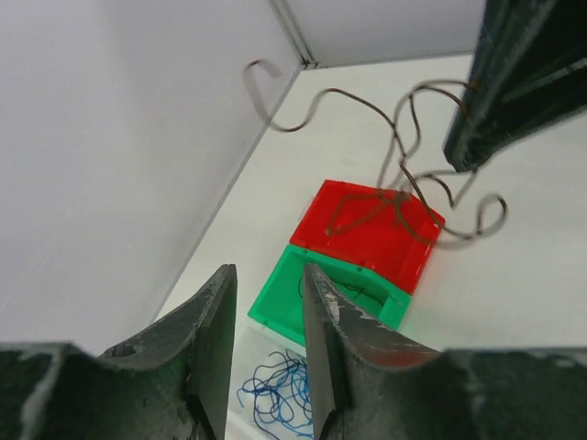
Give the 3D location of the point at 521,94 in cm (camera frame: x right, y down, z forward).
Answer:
(10.6, -5.8, 18.8)

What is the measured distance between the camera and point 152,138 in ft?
2.325

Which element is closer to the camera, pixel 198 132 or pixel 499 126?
pixel 499 126

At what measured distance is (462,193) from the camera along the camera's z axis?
1.936 feet

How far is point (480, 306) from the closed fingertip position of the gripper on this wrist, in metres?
0.430

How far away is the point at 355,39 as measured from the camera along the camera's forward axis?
0.907 metres

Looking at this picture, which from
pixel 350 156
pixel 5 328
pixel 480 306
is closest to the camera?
pixel 480 306

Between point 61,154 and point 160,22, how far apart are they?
0.295m

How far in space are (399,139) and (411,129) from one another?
37 millimetres

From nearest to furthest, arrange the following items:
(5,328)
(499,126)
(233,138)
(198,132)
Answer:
(499,126) < (5,328) < (198,132) < (233,138)

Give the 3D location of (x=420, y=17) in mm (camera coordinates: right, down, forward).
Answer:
(252, -403, 799)

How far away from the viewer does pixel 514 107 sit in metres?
0.191

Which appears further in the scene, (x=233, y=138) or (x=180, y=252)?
(x=233, y=138)

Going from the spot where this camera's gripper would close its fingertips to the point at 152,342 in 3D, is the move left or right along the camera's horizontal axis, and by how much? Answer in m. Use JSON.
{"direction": "left", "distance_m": 0.018}

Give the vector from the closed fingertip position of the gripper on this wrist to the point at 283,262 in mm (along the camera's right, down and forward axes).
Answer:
(-5, 42, 421)

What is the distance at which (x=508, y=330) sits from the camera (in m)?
0.468

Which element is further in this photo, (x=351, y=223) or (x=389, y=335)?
(x=351, y=223)

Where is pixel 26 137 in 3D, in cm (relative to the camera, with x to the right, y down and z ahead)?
(-38.6, -11.9, 55.0)

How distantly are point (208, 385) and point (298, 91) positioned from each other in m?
0.904

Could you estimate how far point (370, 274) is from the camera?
50.0 cm

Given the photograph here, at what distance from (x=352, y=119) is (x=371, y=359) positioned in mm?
760

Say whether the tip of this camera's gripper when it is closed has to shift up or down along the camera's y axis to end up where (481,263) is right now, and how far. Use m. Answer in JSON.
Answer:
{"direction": "down", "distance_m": 0.037}

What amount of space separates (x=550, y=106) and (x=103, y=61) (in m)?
0.638

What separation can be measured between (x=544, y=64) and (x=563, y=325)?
37.4cm

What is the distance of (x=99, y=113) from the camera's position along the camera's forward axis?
0.627 metres

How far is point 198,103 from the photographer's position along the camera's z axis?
30.58 inches

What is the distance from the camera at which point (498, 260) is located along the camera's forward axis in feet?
1.695
